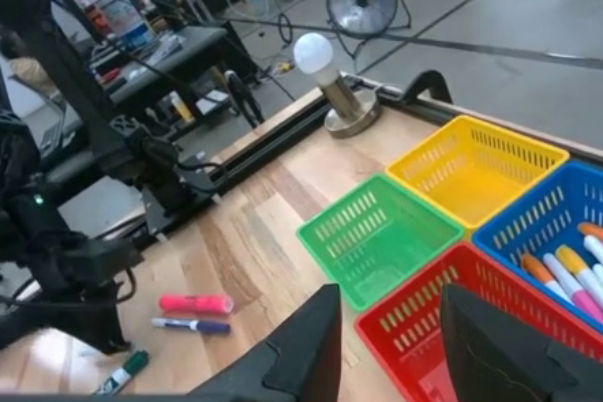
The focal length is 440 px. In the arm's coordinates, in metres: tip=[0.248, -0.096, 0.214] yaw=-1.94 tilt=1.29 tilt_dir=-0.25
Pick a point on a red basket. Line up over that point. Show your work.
Red basket: pixel (399, 325)
Where the gripper would land: below the picture
Error right in the picture: about -0.048 m
Error up in the picture: about 0.156 m
Picture right, in the arm's axes = (cos(yaw), sin(yaw)) = (cos(-1.94), sin(-1.94)) = (-0.361, -0.933)
Picture up, in the arm's axes = (-sin(yaw), cos(yaw)) = (0.933, -0.361)
Move = error right * picture right + error up * picture up = -0.048 * (-0.361, -0.933) + 0.156 * (0.933, -0.361) = (0.163, -0.012) m
Goal = tip + move = (0.248, -0.096) + (0.163, -0.012) = (0.411, -0.108) m
Distance to move = sqrt(0.163^2 + (-0.012)^2) = 0.163 m
Already lined up (within 0.02 m)? 0.163 >= 0.02, so no
